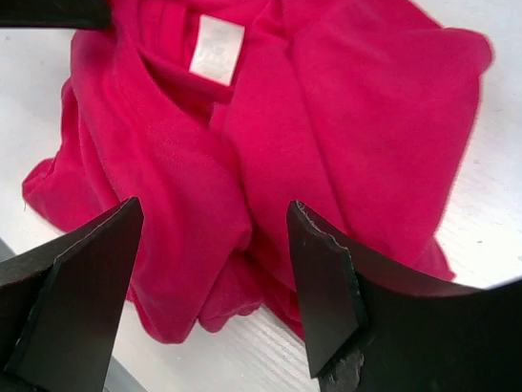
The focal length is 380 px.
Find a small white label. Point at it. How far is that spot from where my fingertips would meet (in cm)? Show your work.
Where the fingertips would meet: pixel (213, 209), depth ≈ 14.9 cm
Small white label: pixel (219, 38), depth ≈ 23.2 cm
Ahead = object depth - fingertip depth = 23.2 - 14.9 = 8.3 cm
Right of the fingertips ≈ 0.0 cm
Down from the fingertips ≈ -9.7 cm
Straight-line distance = √(ahead² + right² + down²) = √(8.3² + 0.0² + (-9.7)²) = 12.8 cm
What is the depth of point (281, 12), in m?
0.237
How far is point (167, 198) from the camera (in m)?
0.174
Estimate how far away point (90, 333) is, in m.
0.098
